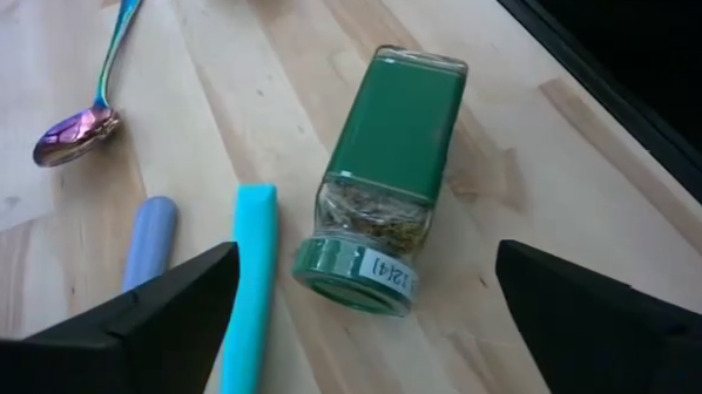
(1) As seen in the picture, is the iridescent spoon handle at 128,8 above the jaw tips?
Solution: yes
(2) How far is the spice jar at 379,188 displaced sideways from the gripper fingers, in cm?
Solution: 0.6 centimetres to the right
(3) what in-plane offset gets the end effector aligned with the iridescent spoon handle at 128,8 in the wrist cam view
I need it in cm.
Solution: 14.7 centimetres to the left; 8.4 centimetres up
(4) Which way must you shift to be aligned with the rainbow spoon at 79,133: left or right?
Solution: left
